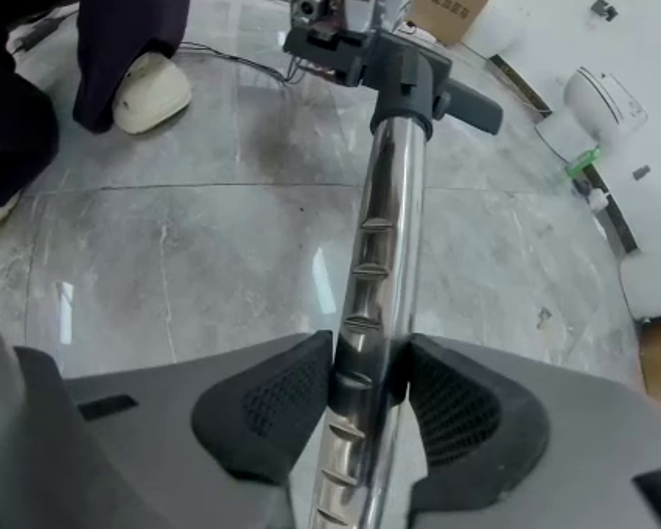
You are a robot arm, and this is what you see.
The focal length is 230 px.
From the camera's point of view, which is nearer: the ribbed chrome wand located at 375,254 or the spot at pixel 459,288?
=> The ribbed chrome wand located at 375,254, by the look of it.
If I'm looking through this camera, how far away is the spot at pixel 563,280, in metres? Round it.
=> Close to 0.42 m.
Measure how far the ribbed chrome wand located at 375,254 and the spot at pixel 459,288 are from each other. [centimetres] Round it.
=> It's about 26 cm.
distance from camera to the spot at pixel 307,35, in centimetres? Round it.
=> That's 17 cm.
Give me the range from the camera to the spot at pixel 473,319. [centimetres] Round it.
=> Looks like 30 cm.
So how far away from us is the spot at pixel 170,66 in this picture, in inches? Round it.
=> 9 in, roughly.
